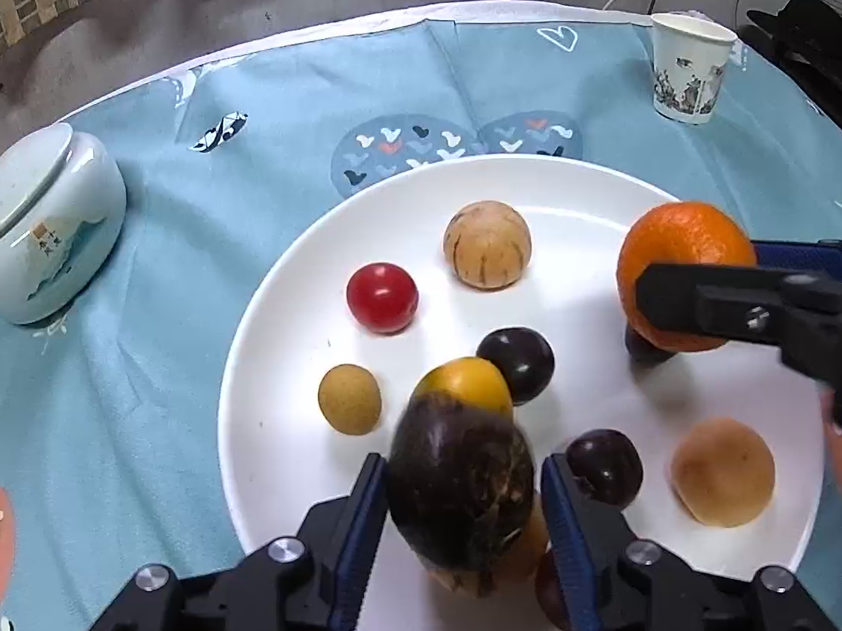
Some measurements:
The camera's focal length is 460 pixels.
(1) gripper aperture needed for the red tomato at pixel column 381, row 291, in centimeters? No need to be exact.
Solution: 3 cm
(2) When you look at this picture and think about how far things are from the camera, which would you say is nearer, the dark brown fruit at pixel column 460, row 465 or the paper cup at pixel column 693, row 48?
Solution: the dark brown fruit
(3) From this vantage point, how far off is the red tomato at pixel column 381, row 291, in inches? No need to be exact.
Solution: 7 in
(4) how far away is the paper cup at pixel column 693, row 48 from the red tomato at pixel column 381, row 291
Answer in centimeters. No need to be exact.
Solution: 29 cm
